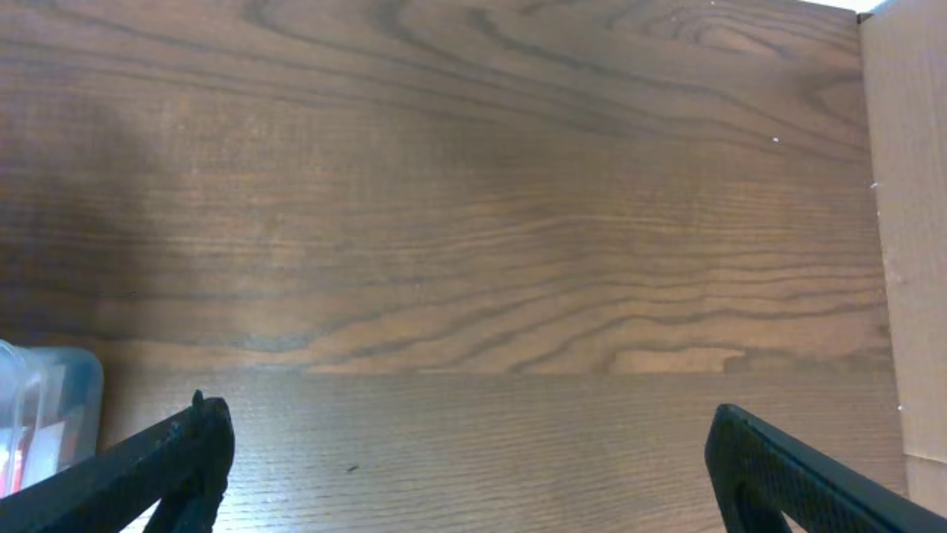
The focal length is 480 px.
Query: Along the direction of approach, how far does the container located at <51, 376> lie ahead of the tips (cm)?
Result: Approx. 12.6 cm.
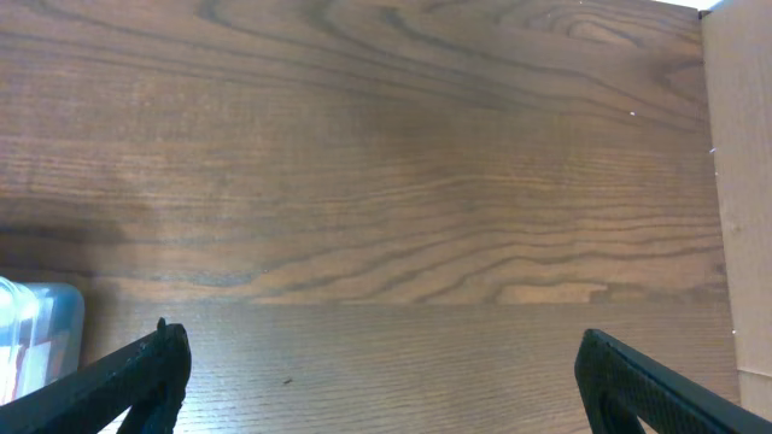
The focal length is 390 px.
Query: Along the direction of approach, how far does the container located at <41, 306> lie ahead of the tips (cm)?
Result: Approx. 12.4 cm.
